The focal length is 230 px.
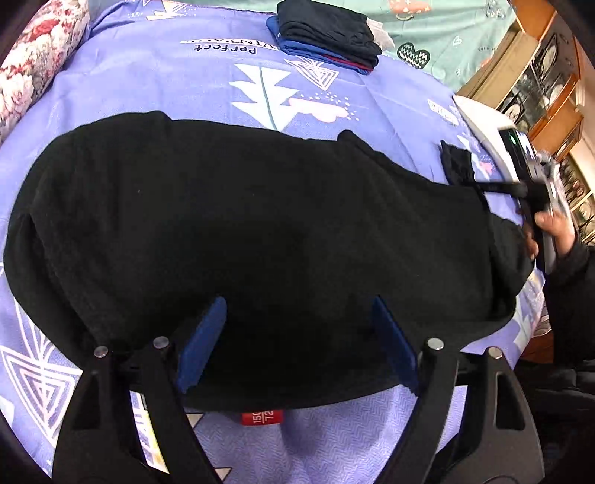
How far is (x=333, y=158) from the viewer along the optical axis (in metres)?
0.18

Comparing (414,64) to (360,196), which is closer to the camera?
(360,196)

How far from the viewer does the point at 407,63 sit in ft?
1.73

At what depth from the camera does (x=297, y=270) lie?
13.3 centimetres

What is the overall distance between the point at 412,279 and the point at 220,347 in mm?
141

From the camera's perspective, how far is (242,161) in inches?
5.79

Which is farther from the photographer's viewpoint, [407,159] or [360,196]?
[407,159]

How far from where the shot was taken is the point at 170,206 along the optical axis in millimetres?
120

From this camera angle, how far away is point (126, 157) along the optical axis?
0.380ft

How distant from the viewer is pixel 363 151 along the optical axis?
193 mm

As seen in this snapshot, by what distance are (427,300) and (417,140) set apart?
0.30 metres

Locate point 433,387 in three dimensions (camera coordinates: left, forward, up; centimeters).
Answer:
(-4.0, 4.8, -4.4)

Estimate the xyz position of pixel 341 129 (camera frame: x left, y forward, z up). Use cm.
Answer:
(-5.7, 26.6, 13.8)

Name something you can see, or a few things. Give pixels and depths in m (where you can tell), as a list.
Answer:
- white folded cover [483, 115]
- red tag [262, 416]: 0.090 m
- purple patterned bedsheet [167, 75]: 0.209 m
- floral pillow [33, 63]

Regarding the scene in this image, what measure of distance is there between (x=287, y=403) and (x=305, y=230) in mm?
102

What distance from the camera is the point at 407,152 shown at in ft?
0.98

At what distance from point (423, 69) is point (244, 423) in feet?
3.24
